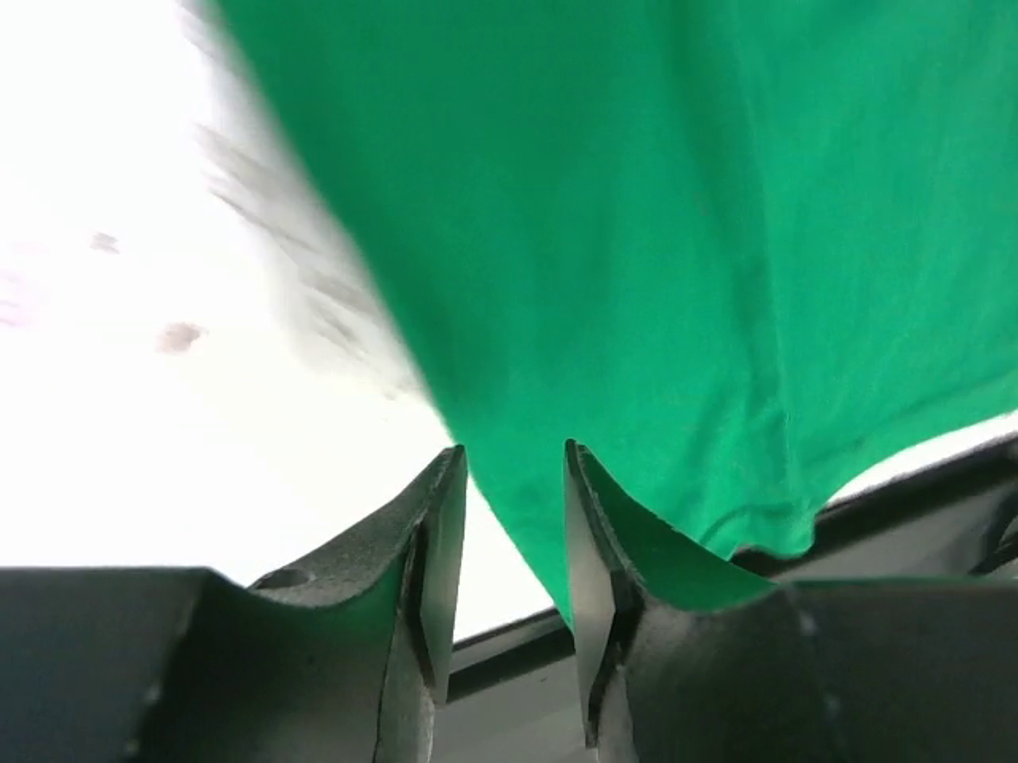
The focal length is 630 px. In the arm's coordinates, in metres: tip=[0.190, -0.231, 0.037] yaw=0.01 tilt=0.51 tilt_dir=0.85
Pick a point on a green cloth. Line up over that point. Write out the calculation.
Green cloth: pixel (697, 239)
Where the gripper would land: (473, 402)
Error right in the image ≈ 0.066 m
Error up in the image ≈ 0.040 m
Image right, in the arm's axes = (cos(yaw), sin(yaw)) = (cos(0.01), sin(0.01)) = (1.000, 0.010)
Image up, in the arm's axes = (-sin(yaw), cos(yaw)) = (-0.010, 1.000)
Move = error right × image right + error up × image up = 0.066 × (1.000, 0.010) + 0.040 × (-0.010, 1.000) = (0.066, 0.041) m
Goal = tip + move = (0.190, -0.231) + (0.066, 0.041) = (0.256, -0.190) m
Length of the move = √(0.066² + 0.041²) = 0.078 m
Lined up already (within 0.02 m)? 0.078 ≥ 0.02, so no
